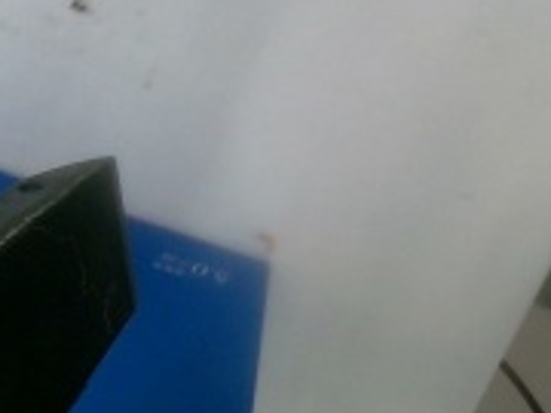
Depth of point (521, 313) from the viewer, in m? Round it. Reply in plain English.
Point (521, 313) lies at roughly 0.35 metres from the camera.
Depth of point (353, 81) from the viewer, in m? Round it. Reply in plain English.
Point (353, 81) lies at roughly 0.30 metres from the camera.
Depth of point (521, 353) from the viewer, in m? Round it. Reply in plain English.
Point (521, 353) lies at roughly 1.17 metres from the camera.
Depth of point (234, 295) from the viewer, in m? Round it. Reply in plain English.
Point (234, 295) lies at roughly 0.30 metres from the camera.
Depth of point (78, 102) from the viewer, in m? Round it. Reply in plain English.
Point (78, 102) lies at roughly 0.31 metres from the camera.
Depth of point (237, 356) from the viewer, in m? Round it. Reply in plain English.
Point (237, 356) lies at roughly 0.26 metres from the camera.
